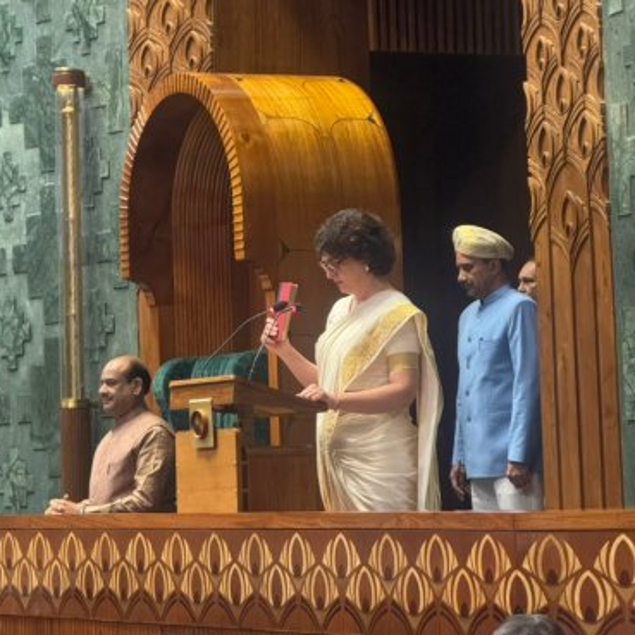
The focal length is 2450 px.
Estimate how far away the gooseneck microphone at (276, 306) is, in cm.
994.9
